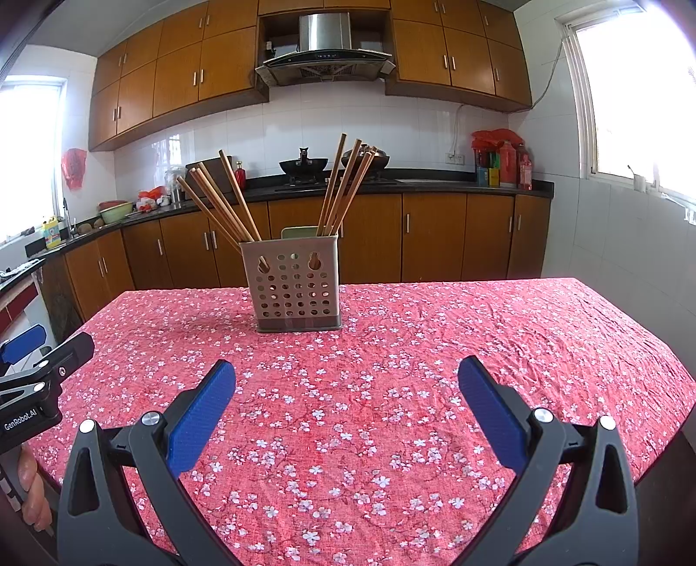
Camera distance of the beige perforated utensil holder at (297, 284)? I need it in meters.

I'd estimate 0.366 meters.

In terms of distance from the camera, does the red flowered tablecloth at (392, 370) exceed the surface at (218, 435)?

Yes.

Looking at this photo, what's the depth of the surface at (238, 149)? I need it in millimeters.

Depth: 1745 millimeters.

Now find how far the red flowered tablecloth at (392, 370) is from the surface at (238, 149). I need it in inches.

They're about 79.8 inches apart.

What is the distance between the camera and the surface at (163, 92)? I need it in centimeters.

The camera is 118.3 centimeters from the surface at (163, 92).

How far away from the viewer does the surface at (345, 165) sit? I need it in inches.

The depth is 63.8 inches.

